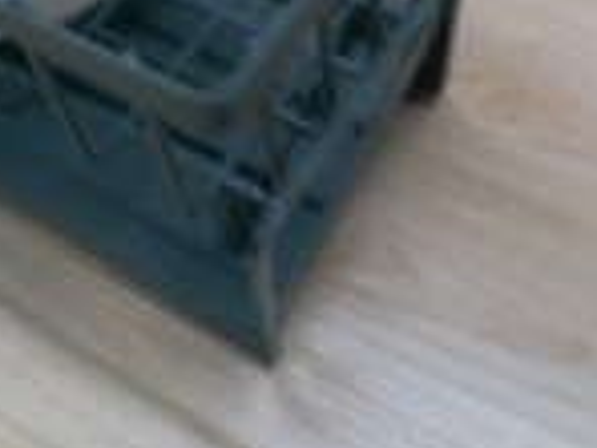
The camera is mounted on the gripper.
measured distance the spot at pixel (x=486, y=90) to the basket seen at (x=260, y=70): 5.2 inches
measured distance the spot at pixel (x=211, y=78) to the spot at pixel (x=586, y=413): 4.5 inches
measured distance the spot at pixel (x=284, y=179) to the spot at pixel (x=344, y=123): 0.7 inches
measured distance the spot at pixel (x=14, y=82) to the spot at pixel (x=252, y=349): 3.8 inches
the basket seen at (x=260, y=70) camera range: 5.1 inches
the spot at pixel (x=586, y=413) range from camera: 8.0 inches
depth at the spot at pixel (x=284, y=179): 6.7 inches
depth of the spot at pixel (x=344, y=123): 6.8 inches
